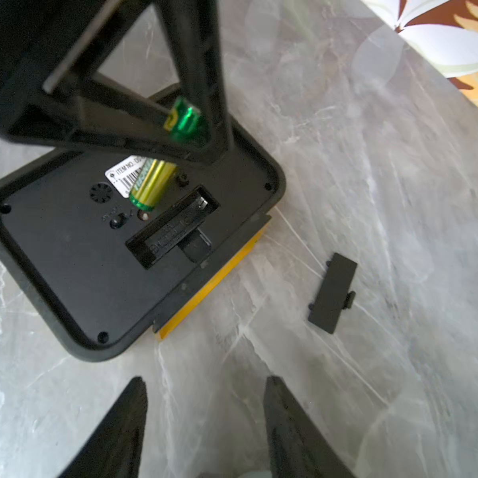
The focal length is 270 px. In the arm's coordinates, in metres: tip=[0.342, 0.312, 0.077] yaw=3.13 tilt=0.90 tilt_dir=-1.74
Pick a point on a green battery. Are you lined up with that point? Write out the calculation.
Green battery: pixel (183, 122)
Where the gripper would land if lowered straight down: (182, 381)
Gap right in the image ≈ -0.015 m
Gap up in the image ≈ 0.088 m
Image right, in the arm's axes = (cos(yaw), sin(yaw)) = (cos(3.13), sin(3.13)) = (-1.000, 0.012)
Image up, in the arm's axes = (-sin(yaw), cos(yaw)) = (-0.012, -1.000)
Move = gap right × image right + gap up × image up = -0.015 × (-1.000, 0.012) + 0.088 × (-0.012, -1.000) = (0.014, -0.088) m
Target = tip + move = (0.342, 0.312) + (0.014, -0.088) = (0.356, 0.224) m
Length of the move = √(0.014² + (-0.088)²) = 0.089 m
Lined up (within 0.02 m)? 0.089 ≥ 0.02, so no
